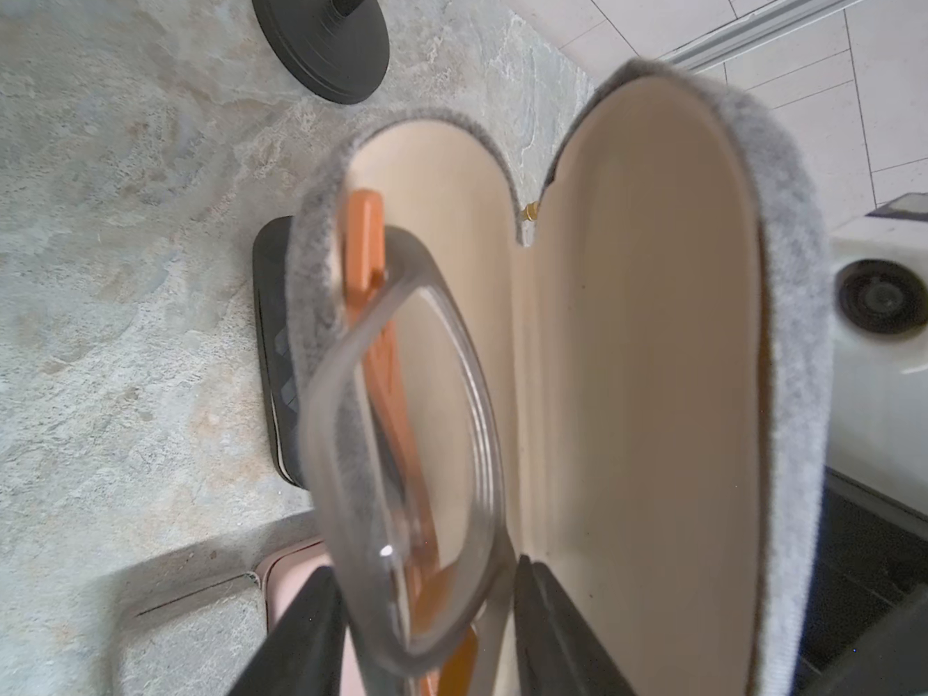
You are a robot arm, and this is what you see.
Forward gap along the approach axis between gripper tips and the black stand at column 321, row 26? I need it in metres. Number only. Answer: 0.322
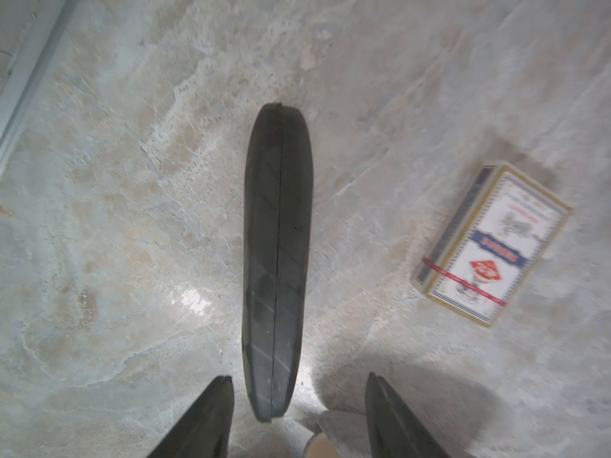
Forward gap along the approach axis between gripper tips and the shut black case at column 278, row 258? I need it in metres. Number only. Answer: 0.050
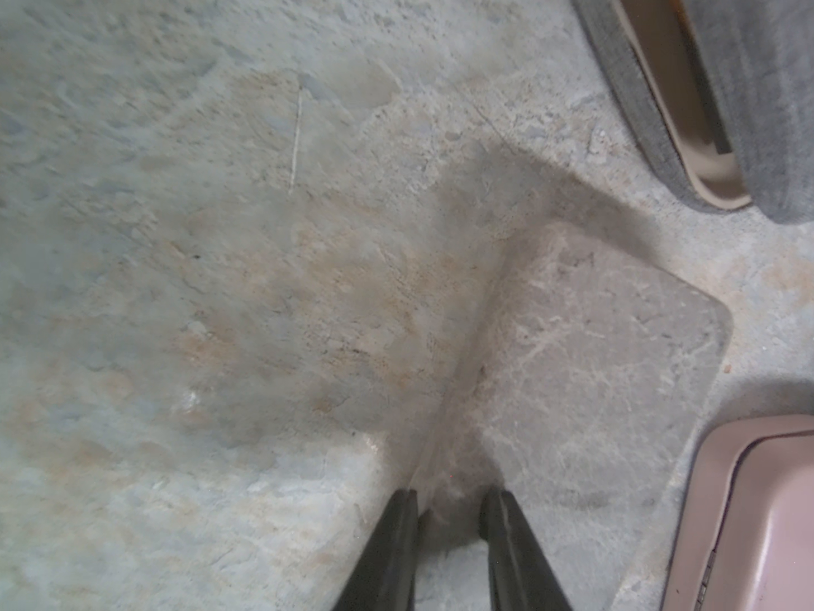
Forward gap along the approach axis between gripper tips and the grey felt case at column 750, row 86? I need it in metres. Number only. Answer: 0.022
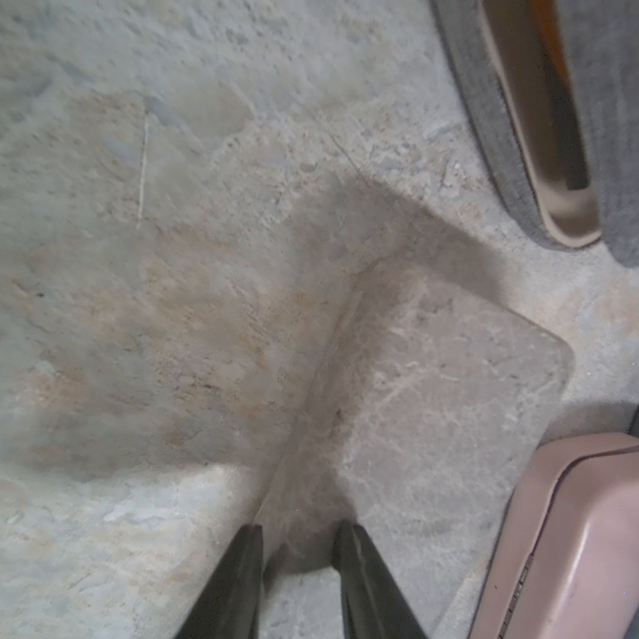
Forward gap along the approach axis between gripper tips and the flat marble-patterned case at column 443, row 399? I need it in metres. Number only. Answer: 0.012
